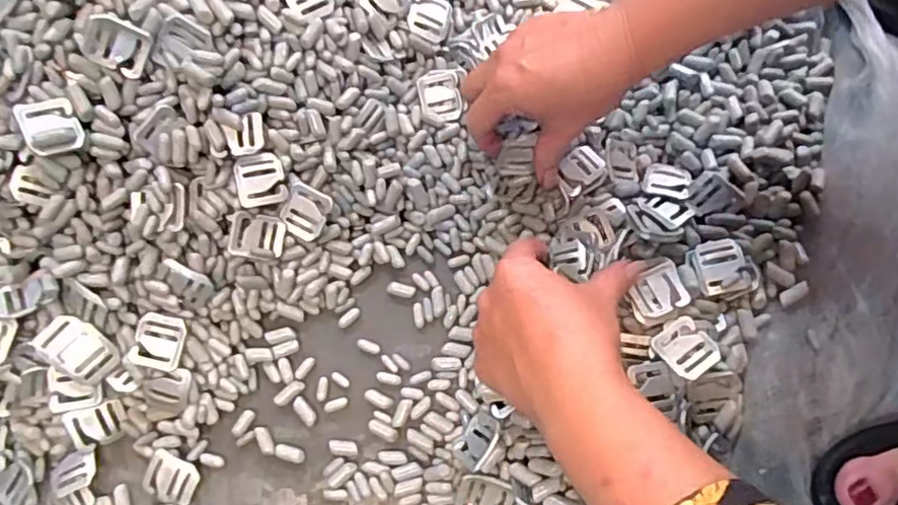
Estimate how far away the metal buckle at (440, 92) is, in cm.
44.7
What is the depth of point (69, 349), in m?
0.385
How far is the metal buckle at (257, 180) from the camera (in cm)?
40.2
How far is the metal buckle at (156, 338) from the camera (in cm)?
39.6
